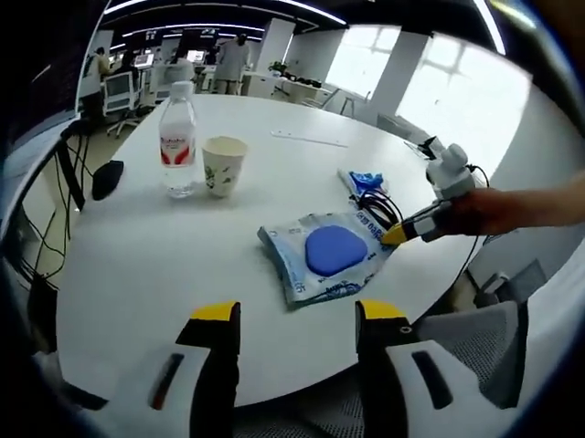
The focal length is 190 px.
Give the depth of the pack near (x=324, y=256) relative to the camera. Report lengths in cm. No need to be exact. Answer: 26 cm
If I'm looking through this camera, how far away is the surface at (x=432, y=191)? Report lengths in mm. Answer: 700 mm
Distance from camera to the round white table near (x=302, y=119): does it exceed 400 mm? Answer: yes
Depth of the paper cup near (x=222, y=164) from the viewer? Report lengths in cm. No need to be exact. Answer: 25 cm
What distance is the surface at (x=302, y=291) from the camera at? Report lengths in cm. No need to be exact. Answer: 22 cm
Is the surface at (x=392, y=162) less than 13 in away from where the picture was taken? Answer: no
